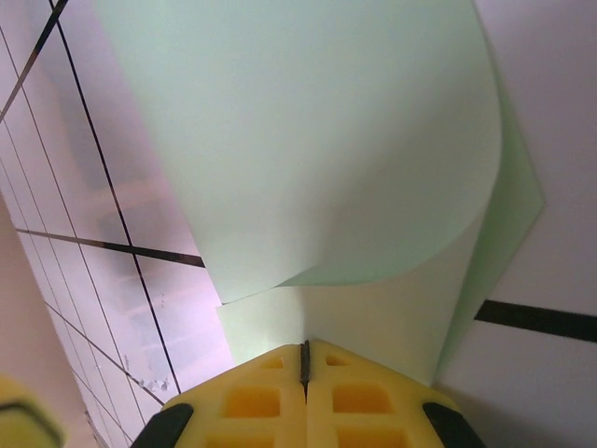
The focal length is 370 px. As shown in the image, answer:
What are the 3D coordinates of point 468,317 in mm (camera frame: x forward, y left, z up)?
(61, -28, -15)

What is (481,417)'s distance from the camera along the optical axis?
0.07m

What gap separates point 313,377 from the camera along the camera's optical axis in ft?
0.23

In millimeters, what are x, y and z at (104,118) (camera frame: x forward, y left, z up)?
(144, 76, 43)

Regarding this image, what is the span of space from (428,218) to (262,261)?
0.05 metres

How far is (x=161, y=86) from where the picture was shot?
0.347 ft

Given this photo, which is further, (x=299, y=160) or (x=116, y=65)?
(x=116, y=65)

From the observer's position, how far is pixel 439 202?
0.190ft

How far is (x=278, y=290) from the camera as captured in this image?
97 millimetres

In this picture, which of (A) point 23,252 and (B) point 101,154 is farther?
(A) point 23,252

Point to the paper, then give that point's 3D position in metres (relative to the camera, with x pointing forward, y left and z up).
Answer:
(308,131), at (0.072, -0.002, 0.019)

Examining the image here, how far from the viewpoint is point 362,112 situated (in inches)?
2.47

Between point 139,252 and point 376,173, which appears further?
point 139,252

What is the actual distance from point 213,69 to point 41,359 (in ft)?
1.91

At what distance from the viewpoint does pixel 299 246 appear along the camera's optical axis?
0.09 m

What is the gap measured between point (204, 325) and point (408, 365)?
0.09 m

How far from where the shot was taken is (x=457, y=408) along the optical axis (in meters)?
0.07
